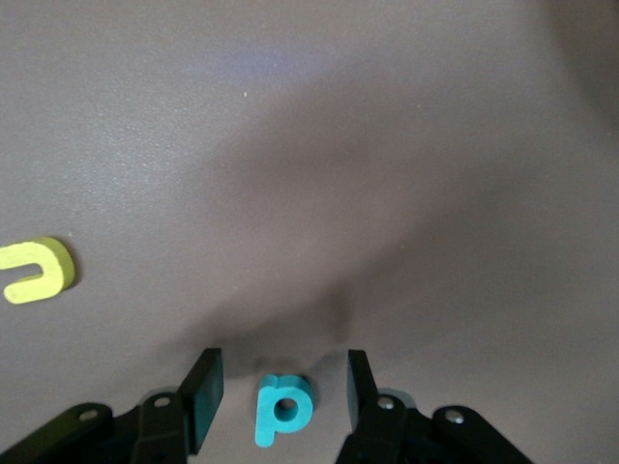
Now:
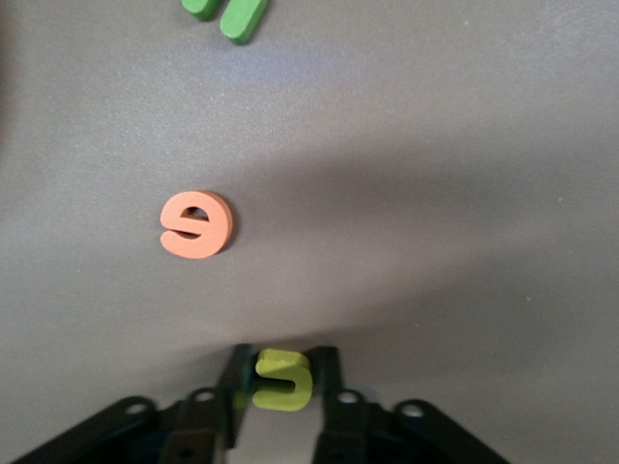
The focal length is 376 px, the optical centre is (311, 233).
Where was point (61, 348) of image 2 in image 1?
out of view
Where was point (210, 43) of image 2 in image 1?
out of view
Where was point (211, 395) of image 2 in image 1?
on the gripper
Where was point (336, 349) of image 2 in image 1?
on the gripper
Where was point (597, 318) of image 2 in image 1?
[328, 95]
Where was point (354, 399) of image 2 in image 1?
on the gripper
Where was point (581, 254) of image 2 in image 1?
[278, 30]
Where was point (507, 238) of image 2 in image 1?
[193, 39]
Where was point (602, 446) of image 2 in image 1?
[398, 232]
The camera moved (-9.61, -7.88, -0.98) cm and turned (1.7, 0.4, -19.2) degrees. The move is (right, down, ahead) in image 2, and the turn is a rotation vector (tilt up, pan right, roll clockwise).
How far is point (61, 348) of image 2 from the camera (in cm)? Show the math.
Match in image 1: out of view, so can't triangulate
Estimated depth ≈ 15.7 cm
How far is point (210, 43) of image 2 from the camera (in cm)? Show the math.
Match in image 1: out of view, so can't triangulate
Estimated depth ≈ 13.3 cm
